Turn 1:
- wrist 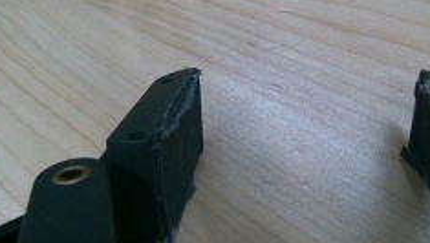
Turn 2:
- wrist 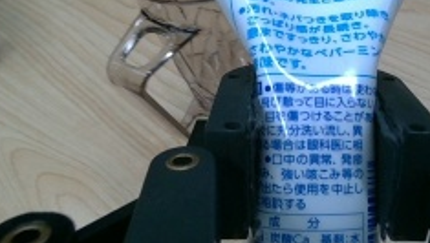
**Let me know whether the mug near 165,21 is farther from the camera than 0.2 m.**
No

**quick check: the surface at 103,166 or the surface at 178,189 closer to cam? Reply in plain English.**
The surface at 178,189 is nearer.

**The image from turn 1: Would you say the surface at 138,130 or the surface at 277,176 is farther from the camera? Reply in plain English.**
The surface at 277,176 is deeper.

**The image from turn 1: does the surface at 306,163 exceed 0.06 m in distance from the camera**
Yes

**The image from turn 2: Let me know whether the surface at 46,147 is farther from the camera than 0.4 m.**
No

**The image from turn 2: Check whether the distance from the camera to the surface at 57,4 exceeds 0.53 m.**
No

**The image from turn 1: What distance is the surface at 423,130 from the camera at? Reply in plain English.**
It's 0.082 m away.

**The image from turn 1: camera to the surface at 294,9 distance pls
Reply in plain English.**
Its depth is about 0.126 m.

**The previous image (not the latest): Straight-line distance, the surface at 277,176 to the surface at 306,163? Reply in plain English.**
About 0.009 m.

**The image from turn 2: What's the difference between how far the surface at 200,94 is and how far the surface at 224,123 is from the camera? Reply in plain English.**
Something like 0.143 m.

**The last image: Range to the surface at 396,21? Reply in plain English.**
Maybe 0.244 m.

